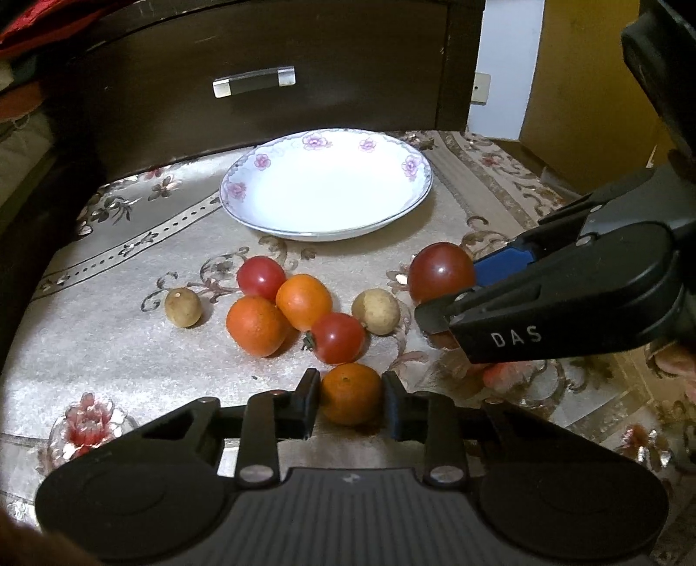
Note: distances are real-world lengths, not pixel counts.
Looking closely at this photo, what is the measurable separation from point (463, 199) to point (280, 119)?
0.753ft

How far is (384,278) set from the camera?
0.732 ft

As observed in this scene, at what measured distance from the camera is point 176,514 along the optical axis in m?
0.043

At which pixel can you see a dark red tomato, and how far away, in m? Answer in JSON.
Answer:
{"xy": [440, 272], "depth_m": 0.173}

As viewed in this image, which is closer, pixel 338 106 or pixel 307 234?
pixel 307 234

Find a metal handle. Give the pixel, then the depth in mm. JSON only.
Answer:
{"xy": [253, 82], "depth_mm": 278}

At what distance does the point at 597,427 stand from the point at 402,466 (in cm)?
12.4

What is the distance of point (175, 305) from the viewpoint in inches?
7.19

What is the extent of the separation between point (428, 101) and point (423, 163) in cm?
16.1

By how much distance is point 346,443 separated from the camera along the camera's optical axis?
15.1cm

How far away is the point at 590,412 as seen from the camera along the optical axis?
14.9 cm

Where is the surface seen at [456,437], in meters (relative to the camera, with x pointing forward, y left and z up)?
(0.074, -0.027, -0.034)

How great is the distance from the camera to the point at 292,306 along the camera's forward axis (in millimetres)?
180

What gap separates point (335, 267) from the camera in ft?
0.758

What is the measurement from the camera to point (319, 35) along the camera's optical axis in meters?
0.263

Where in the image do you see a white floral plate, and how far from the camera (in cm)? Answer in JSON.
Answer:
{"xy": [244, 174], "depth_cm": 27.7}

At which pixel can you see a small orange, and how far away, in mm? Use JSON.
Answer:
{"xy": [350, 394], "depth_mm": 139}

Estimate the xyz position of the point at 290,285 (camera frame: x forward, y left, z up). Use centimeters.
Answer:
(18.4, 3.4, 0.9)

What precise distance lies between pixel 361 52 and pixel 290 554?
0.406 meters

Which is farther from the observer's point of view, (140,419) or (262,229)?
(262,229)

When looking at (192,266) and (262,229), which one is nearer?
(262,229)
